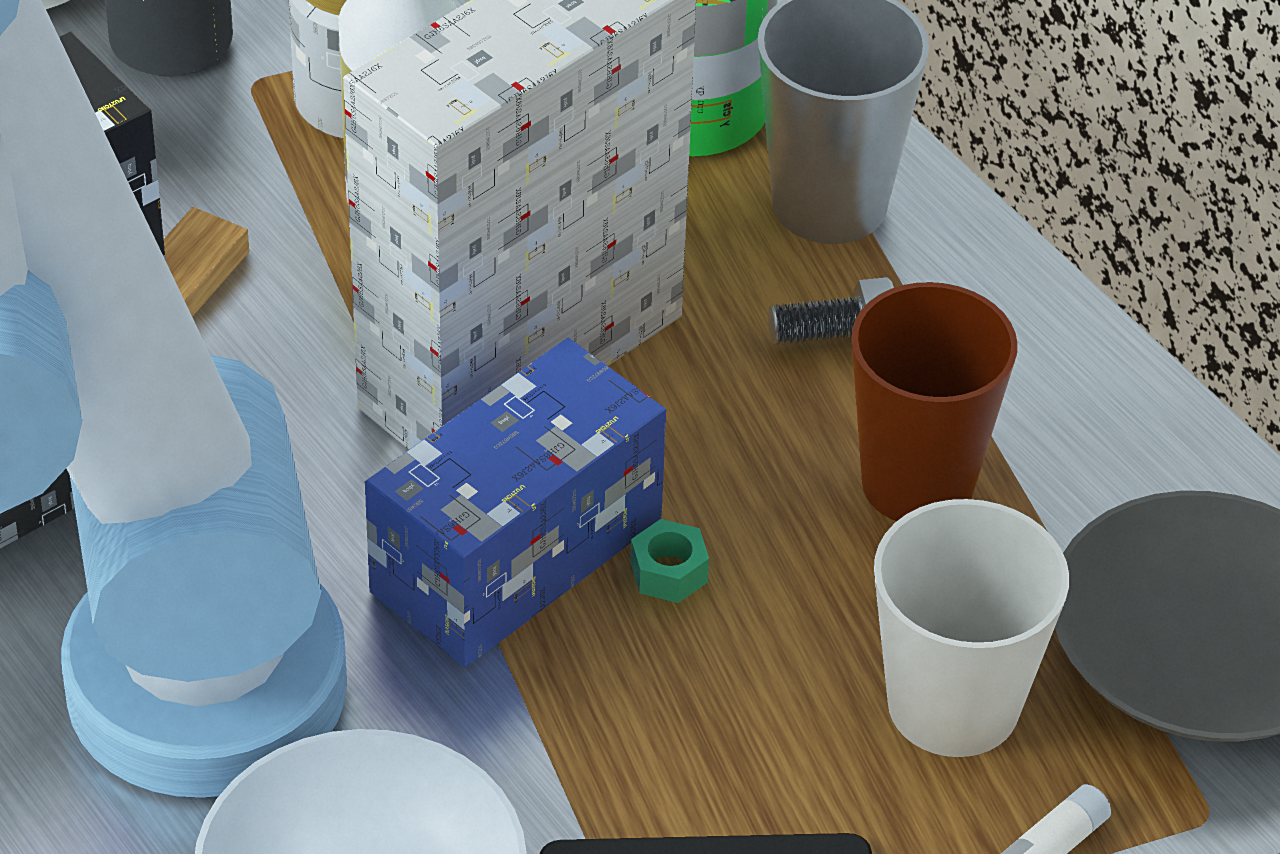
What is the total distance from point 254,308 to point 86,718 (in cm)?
28.4

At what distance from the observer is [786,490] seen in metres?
1.782

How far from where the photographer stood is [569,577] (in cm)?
173.1

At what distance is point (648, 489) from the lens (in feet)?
5.712

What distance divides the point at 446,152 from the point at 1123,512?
13.99 inches

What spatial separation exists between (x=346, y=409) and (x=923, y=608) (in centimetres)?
30.4

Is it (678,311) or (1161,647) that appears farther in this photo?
(678,311)

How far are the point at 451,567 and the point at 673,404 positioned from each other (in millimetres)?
198

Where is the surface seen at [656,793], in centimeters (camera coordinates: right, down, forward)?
(0.7, 15.9, 166.1)

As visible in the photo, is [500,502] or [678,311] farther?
[678,311]

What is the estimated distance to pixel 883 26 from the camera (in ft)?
6.120

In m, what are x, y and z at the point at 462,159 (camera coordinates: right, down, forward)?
(-0.077, -0.115, 1.645)

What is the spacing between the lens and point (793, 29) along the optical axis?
6.121ft

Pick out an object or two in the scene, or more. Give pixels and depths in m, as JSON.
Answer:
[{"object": "box", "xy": [515, 501], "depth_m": 1.671}]

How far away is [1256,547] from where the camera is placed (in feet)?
5.713

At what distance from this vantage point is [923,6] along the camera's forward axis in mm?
2524

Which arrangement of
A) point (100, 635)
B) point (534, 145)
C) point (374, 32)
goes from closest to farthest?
point (100, 635) → point (534, 145) → point (374, 32)

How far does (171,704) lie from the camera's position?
164.4 centimetres
